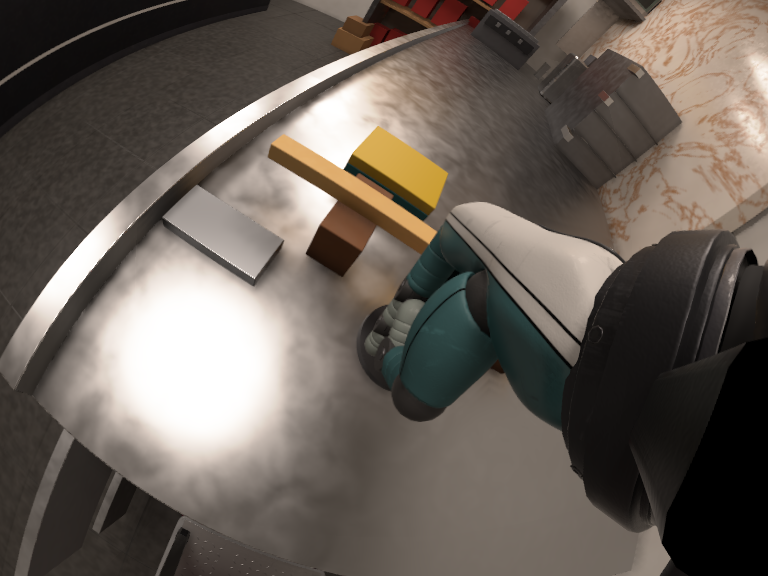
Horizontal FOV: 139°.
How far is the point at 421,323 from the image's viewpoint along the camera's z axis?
9.8 cm

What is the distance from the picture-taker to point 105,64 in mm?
1291

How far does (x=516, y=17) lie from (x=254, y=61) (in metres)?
2.66

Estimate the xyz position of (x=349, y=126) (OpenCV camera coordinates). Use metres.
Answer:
(-0.070, -0.327, 0.584)

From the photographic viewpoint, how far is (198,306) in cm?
31.9

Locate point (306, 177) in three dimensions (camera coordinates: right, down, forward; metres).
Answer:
(-0.097, -0.138, 0.371)

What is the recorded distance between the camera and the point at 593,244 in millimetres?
68

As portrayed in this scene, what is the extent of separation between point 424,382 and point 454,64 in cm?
153.0

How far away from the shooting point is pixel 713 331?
0.03 meters

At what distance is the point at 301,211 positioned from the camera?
0.44 meters

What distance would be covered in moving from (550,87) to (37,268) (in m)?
3.28

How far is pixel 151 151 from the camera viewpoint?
129.0 centimetres

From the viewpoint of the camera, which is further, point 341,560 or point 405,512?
point 405,512

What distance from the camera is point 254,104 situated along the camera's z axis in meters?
0.44

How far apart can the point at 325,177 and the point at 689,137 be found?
1589mm

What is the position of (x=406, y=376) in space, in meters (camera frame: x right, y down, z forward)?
(0.008, 0.030, 0.105)

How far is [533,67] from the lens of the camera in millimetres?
2958

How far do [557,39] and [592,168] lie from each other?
111.74 inches

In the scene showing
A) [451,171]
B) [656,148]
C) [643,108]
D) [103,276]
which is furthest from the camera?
[656,148]

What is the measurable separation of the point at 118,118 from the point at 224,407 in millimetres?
2080

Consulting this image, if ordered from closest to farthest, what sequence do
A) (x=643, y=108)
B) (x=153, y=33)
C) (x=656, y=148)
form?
(x=643, y=108), (x=656, y=148), (x=153, y=33)

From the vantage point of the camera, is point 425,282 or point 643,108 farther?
point 643,108
